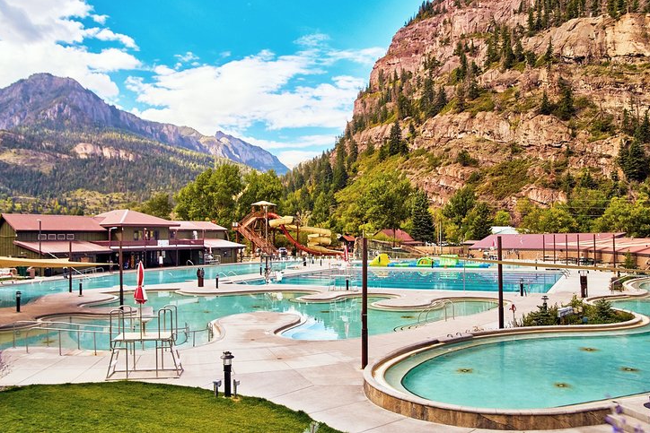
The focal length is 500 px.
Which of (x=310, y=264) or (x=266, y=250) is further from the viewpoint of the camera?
(x=266, y=250)

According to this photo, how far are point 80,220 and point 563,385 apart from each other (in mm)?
54880

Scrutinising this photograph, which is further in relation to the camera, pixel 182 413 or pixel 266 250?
pixel 266 250

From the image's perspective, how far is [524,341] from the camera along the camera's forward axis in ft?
56.4

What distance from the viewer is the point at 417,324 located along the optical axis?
2106cm

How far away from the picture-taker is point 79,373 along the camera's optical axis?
1270 centimetres

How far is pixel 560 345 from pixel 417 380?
7045 millimetres

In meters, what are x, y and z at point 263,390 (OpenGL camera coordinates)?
(-1.39, -3.94, -11.27)

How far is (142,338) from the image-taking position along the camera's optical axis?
12278 mm

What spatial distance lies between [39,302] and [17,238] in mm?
24744

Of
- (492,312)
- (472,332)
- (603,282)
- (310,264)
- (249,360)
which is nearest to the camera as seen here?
(249,360)

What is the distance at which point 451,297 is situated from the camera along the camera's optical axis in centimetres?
2971

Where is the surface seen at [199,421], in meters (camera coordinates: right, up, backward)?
(-2.26, -3.71, -8.99)

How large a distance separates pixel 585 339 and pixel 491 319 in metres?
4.00

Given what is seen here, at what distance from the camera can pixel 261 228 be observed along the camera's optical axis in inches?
3143

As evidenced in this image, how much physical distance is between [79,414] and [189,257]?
183ft

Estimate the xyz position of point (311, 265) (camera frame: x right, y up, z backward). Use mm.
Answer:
(-1493, -5665, -56949)

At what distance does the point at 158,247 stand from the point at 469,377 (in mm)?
50404

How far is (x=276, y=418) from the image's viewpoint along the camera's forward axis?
9.27 m

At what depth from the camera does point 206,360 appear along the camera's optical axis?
14059 millimetres

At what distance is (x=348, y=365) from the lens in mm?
13474

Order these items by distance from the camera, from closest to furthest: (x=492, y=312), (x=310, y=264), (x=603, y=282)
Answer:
(x=492, y=312), (x=603, y=282), (x=310, y=264)

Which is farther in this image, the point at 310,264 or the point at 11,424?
the point at 310,264
